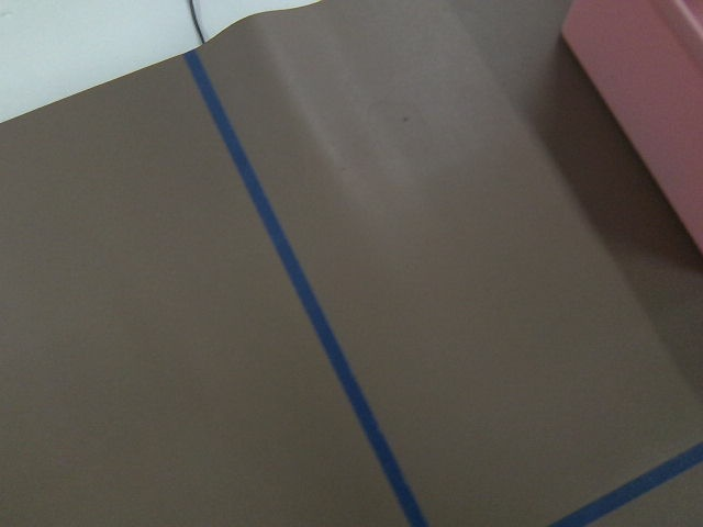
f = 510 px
> How far from the camera would you say the surface at (327, 374) is?
Approx. 332 mm.
> Need depth of the surface at (314, 397) from the camera.
Approx. 330 mm.
> Depth to the surface at (325, 316), please.
Approx. 339 mm.
> From the camera, how far is the surface at (367, 271)?
Approx. 343 mm.
> Find the depth of the surface at (625, 460).
Approx. 319 mm.
> What depth would a depth sensor at the camera report for the surface at (152, 57)?
Approx. 384 mm.
